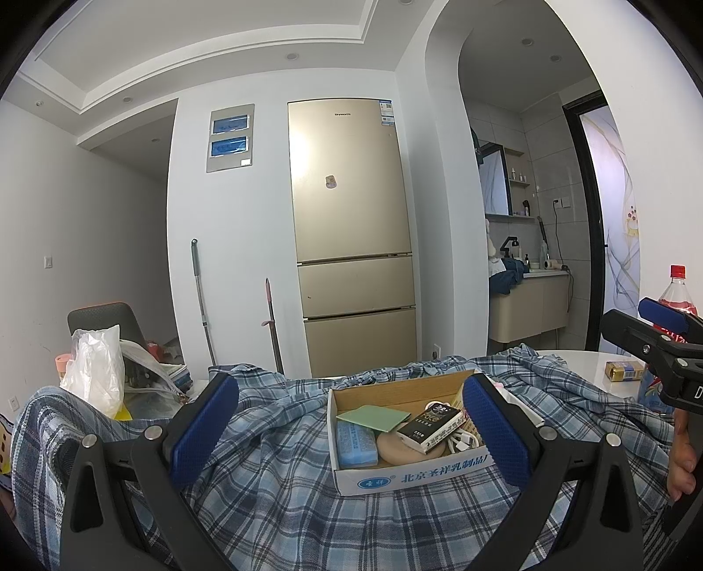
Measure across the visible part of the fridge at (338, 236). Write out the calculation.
Actual size ≈ 51.3 cm
Edges: (295, 240), (409, 230)
Apparent size = sqrt((409 - 295)^2 + (240 - 230)^2) = 114 px
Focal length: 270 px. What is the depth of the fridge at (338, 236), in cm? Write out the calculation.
Depth = focal length * actual size / apparent size = 270 * 51.3 / 114 = 121.5 cm
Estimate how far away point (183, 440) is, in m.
0.061
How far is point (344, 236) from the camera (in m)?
1.164
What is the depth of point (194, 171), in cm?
145.9
